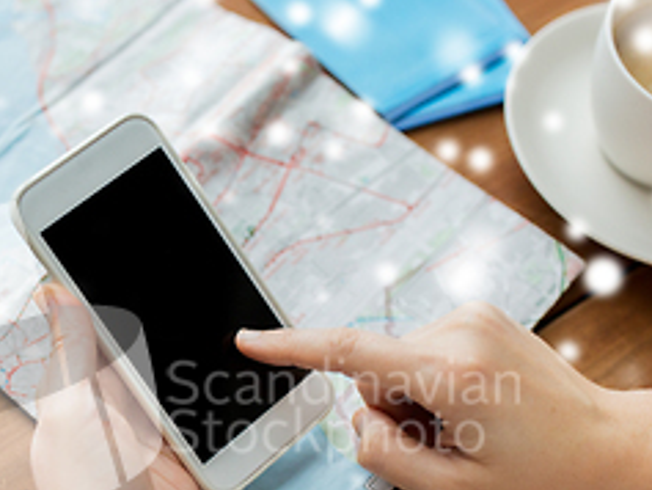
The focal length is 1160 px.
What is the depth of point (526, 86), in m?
0.508
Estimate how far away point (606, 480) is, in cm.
43.6
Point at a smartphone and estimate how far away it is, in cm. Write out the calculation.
Location: (169, 301)
Opposite edges: (75, 150), (268, 463)
Size in the image = √((268 - 75)² + (463 - 150)²) = 368 px
Real size ≈ 14.4 cm
Depth = focal length × real size / size in the image = 1160 × 14.4 / 368 = 45.4 cm
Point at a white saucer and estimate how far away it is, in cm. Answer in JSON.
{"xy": [642, 210], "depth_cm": 48.9}
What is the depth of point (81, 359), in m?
0.444
